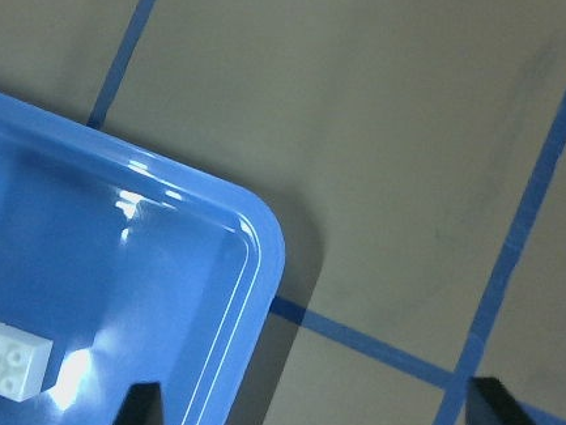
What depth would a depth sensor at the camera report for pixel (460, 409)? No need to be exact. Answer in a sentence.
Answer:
In this image, the depth of pixel (460, 409) is roughly 32 centimeters.
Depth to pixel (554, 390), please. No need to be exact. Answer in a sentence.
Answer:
Pixel (554, 390) sits 31 centimeters from the camera.
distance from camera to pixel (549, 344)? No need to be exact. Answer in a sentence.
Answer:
The range from the camera to pixel (549, 344) is 31 centimeters.
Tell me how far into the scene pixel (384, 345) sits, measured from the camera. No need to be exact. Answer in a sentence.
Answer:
In this image, the depth of pixel (384, 345) is roughly 32 centimeters.
